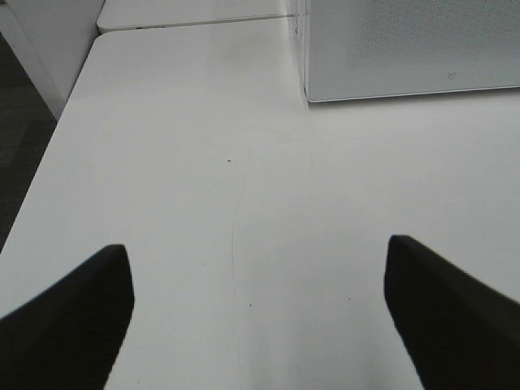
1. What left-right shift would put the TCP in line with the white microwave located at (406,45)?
It comes to 17.7 cm right.
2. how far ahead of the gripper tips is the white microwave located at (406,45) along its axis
38.7 cm or so.
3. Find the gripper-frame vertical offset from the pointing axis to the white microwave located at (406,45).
Jog 4.9 cm up.
